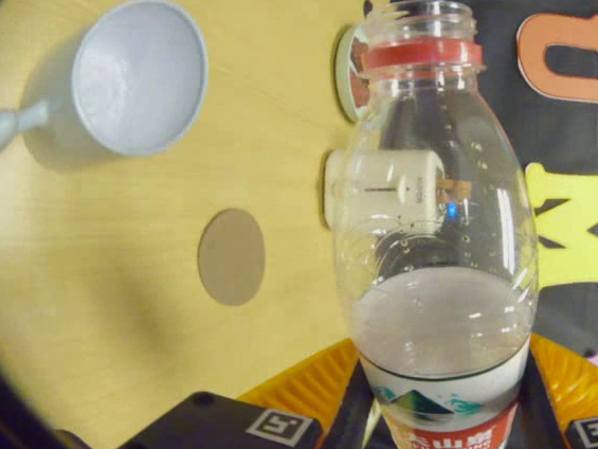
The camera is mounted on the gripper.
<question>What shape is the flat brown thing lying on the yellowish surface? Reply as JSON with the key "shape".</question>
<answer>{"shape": "oval"}</answer>
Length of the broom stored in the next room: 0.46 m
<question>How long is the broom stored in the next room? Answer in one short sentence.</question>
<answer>The broom is 0.46 m long.</answer>
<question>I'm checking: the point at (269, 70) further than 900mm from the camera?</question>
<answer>no</answer>
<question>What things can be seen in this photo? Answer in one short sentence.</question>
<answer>There is a bottle held in a gripper, a pale cup-like object with a handle, a flat brown disc, a small white device and some colourful letter-like shapes.</answer>
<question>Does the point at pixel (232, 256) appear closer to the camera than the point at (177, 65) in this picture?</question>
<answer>no</answer>
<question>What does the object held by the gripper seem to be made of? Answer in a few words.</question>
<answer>Clear plastic</answer>
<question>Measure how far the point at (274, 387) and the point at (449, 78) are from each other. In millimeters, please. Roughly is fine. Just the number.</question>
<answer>126</answer>
